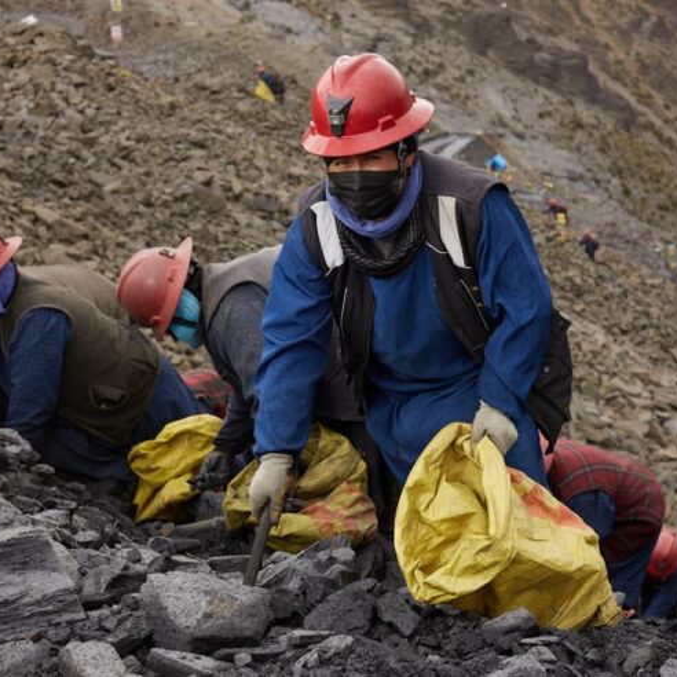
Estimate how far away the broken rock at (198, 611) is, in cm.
283.0
